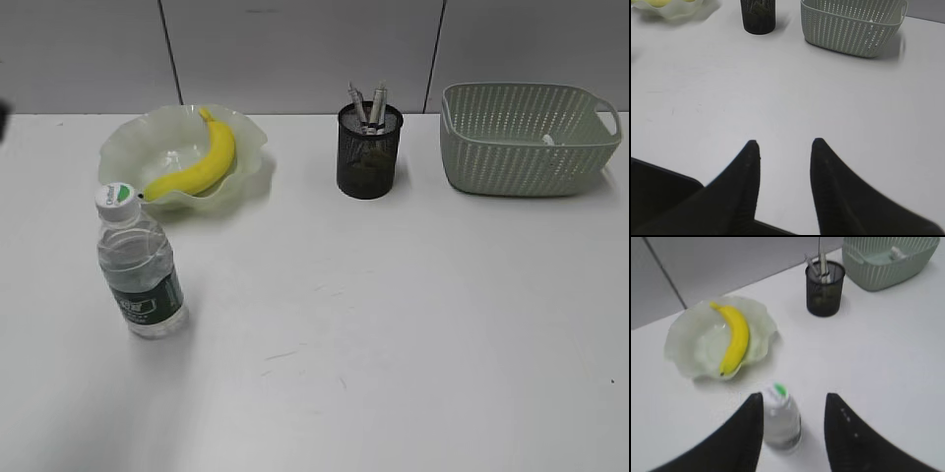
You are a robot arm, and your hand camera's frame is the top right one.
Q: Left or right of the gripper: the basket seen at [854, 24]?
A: right
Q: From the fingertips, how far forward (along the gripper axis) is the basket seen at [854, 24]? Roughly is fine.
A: 37 cm
